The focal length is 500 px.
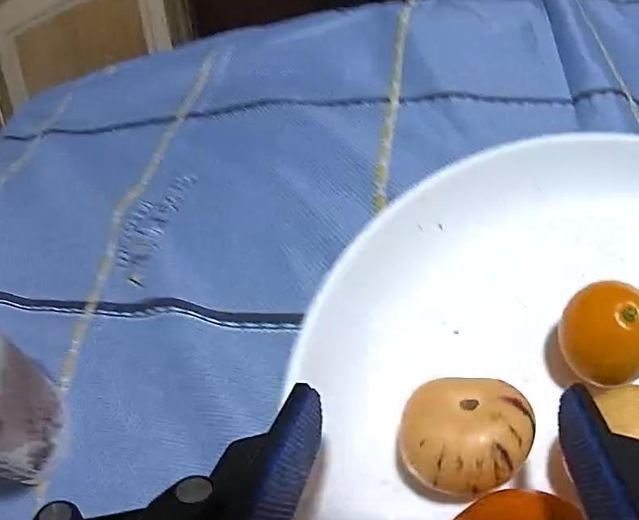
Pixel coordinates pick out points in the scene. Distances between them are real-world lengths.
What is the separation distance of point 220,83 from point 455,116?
7.21 inches

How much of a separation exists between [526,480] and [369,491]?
52 mm

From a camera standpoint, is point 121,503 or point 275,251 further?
point 275,251

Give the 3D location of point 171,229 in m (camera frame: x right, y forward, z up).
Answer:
(-0.083, 0.267, 0.017)

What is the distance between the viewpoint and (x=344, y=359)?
0.550 feet

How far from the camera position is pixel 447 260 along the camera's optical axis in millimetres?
196

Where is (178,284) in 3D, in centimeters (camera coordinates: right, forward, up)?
(-7.0, 23.8, -1.1)

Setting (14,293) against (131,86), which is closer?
(14,293)

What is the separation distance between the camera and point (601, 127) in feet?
0.810

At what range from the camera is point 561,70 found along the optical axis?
289 mm

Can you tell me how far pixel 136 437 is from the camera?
0.193 metres

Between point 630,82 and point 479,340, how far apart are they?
0.224 meters

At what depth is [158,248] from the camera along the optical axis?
0.258m

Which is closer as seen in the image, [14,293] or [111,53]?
[14,293]

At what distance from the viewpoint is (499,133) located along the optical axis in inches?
10.35

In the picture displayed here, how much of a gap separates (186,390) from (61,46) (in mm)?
1169

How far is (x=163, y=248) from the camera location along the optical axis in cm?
25.8
